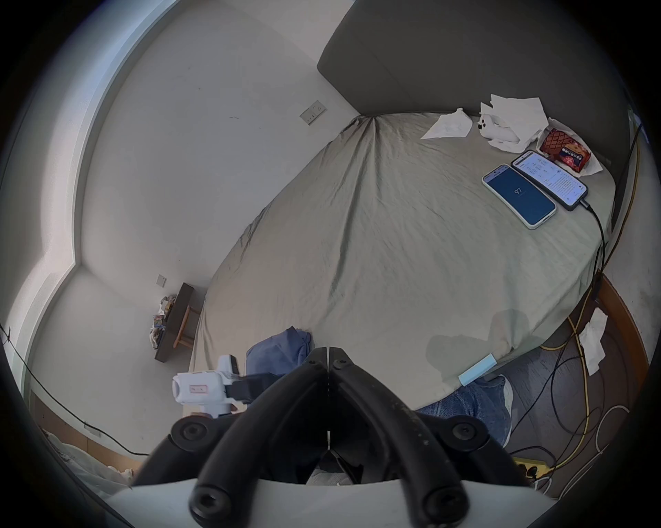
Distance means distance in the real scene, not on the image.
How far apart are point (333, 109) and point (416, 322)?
4.760 feet

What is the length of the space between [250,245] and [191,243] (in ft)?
2.698

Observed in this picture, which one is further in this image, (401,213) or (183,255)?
(183,255)

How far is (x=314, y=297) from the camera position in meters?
0.463

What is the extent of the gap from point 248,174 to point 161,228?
0.973 meters

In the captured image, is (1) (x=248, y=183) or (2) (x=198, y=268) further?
(2) (x=198, y=268)

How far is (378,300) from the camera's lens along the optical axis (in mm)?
334

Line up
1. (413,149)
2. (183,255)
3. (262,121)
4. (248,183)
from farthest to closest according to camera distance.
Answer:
1. (183,255)
2. (248,183)
3. (262,121)
4. (413,149)

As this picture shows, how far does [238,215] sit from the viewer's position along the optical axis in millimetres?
1452

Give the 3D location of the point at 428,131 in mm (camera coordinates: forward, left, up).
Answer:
(483, -314, 427)

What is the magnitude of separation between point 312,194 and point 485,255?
0.771 meters

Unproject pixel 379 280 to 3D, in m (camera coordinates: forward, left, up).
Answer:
(0.356, -0.092, -0.030)

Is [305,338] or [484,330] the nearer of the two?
[484,330]

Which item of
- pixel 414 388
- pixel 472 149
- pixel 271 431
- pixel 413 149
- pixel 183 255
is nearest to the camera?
pixel 271 431

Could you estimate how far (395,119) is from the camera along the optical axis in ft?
2.333

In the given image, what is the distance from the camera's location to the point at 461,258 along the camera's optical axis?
10.23 inches

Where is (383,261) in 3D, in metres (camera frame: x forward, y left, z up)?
(0.372, -0.103, 0.006)

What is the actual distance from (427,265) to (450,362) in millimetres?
161

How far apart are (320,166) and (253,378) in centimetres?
107.8

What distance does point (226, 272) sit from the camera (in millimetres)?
1342

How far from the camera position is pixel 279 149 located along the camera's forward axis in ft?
3.979

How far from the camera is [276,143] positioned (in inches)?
46.56

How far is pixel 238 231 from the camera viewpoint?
153.7 centimetres
